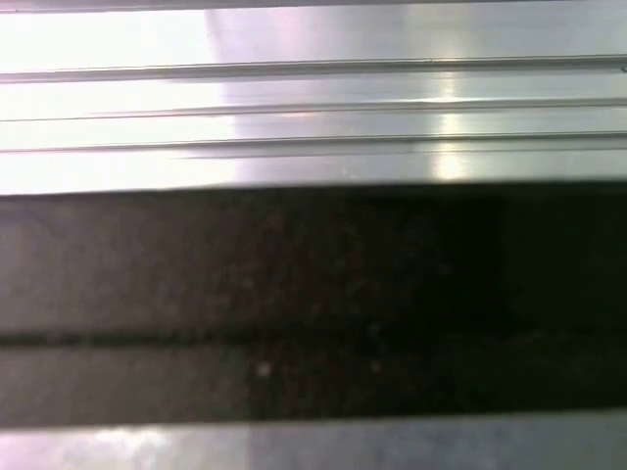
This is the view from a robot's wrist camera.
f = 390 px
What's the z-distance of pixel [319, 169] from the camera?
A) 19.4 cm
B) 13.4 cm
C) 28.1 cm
A
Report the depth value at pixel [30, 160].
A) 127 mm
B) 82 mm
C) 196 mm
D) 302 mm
C
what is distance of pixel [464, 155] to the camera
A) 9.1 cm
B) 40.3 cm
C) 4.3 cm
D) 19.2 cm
D
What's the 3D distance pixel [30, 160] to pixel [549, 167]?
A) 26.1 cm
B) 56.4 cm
A
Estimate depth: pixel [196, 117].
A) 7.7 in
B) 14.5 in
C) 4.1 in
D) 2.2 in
A
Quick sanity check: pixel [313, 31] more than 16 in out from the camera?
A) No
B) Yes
A
